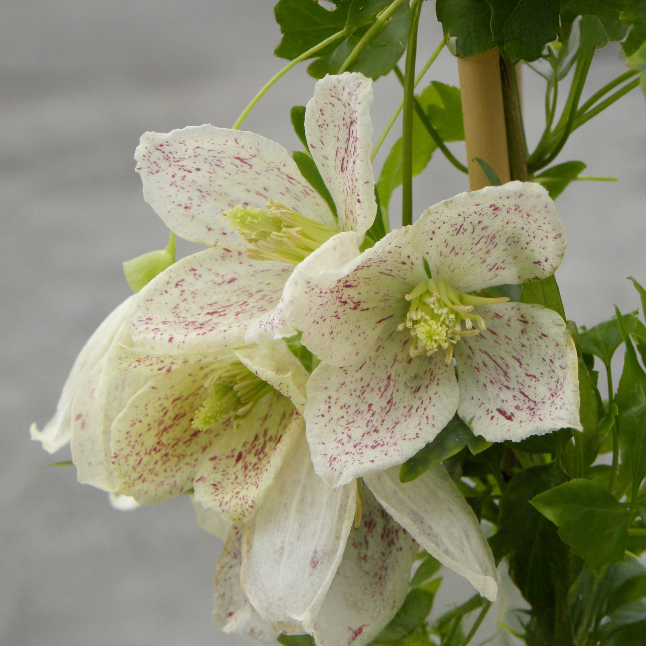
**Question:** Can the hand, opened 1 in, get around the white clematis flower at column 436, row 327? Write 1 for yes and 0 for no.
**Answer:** 0

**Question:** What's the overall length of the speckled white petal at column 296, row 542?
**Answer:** ~1.4 in

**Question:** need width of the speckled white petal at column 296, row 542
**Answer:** ~0.7 in

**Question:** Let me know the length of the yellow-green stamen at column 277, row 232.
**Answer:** ~0.8 in

